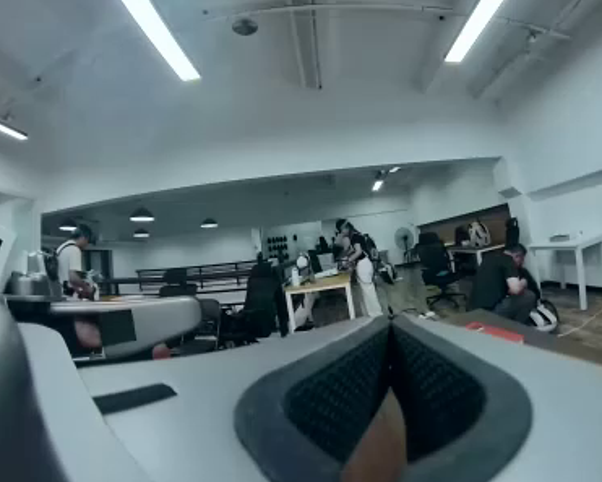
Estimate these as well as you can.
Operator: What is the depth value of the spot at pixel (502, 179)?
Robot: The camera is 251.9 centimetres from the spot at pixel (502, 179).
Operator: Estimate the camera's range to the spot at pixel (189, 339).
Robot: Estimated at 242.1 centimetres.
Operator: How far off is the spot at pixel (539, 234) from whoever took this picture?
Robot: Estimated at 220.3 centimetres.
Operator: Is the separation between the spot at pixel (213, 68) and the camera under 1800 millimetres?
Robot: no
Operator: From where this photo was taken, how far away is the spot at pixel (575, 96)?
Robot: About 111.3 centimetres.
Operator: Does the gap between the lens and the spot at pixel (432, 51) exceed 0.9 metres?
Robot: yes
